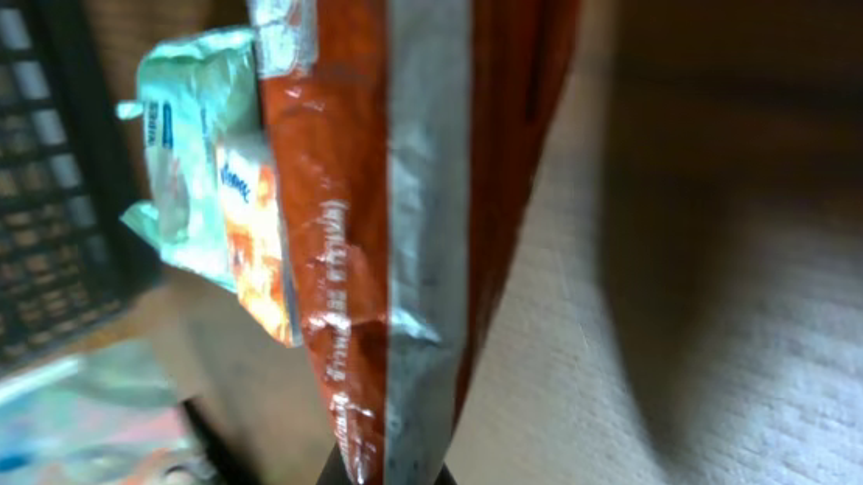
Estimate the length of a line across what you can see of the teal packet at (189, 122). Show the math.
Physical size ≈ 10.2 cm
Endpoints: (187, 37), (194, 270)
Apparent size = √((194 − 187)² + (270 − 37)²) = 233 px
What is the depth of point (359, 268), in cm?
7.0
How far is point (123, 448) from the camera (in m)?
1.01
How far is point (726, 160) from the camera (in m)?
0.08
